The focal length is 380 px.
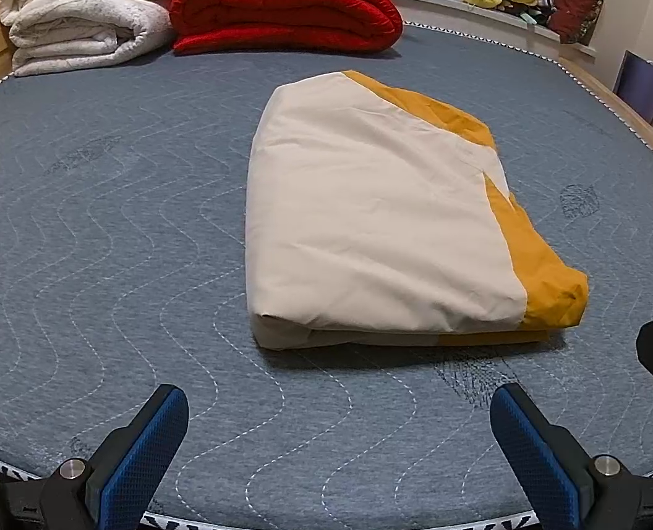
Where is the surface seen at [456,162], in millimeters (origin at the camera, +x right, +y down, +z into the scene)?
(135, -108, 371)

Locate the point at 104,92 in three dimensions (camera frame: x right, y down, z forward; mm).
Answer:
(-479, -372, 656)

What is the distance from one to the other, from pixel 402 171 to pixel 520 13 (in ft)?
4.78

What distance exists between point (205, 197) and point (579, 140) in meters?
0.81

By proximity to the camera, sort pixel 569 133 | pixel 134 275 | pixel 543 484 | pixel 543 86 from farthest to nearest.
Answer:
1. pixel 543 86
2. pixel 569 133
3. pixel 134 275
4. pixel 543 484

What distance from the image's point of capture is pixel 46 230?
37.7 centimetres

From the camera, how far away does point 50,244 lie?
0.36 meters

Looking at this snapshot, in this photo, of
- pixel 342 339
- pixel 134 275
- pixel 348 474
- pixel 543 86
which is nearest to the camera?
pixel 348 474

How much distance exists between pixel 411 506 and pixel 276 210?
0.25 metres

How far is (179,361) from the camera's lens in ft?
0.94

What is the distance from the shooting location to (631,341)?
33.3 centimetres

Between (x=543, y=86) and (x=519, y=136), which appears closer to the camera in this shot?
(x=519, y=136)

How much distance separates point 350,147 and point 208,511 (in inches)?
13.72

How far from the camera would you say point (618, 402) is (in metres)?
0.28

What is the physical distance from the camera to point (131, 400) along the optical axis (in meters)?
0.26

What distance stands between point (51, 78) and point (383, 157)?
990 millimetres

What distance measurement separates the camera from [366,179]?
34.2 cm

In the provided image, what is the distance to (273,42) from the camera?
0.84 m

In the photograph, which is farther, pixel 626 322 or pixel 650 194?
pixel 650 194

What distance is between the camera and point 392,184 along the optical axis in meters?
0.34

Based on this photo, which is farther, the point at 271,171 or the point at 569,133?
the point at 569,133

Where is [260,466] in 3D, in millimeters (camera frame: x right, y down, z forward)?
(-47, 140, 236)

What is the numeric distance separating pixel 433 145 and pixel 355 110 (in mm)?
95
